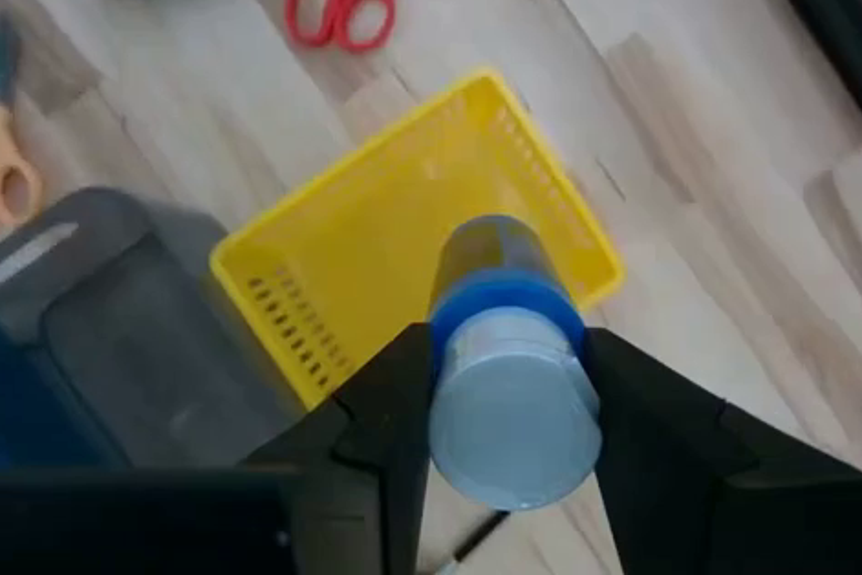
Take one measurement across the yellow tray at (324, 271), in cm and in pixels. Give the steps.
Physical span ≈ 15.2 cm
Edges: (274, 358), (561, 169)
Span in the image = √((561 − 274)² + (358 − 169)²) = 344 px
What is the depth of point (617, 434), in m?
0.083
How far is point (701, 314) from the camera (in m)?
0.317
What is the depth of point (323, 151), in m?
0.317
